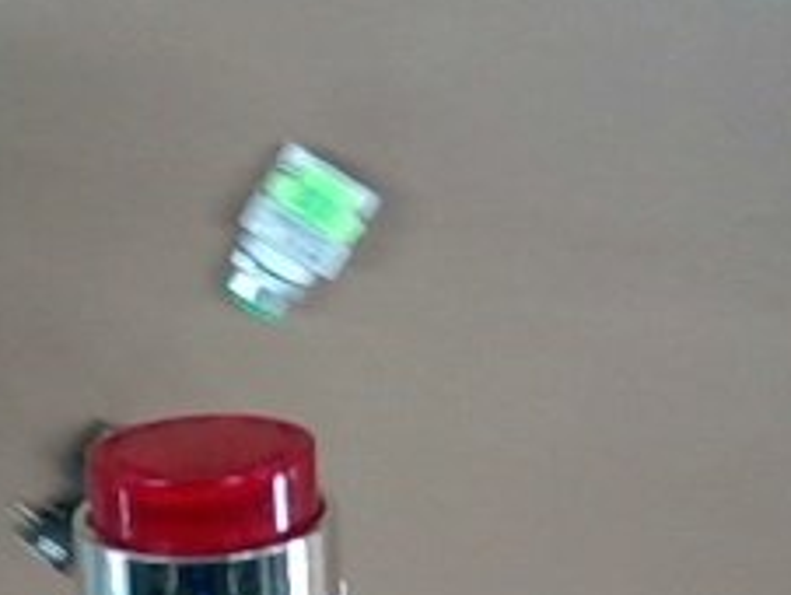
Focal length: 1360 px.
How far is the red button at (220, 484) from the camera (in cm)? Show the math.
Actual size ≈ 2.2 cm
Opposite edges: (89, 484), (316, 484)
Apparent size = 316 − 89 = 227 px
Distance = focal length × actual size ÷ apparent size = 1360 × 2.2 ÷ 227 = 13.2 cm
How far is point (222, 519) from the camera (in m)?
0.126
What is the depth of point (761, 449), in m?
0.570
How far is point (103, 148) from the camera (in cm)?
53.1
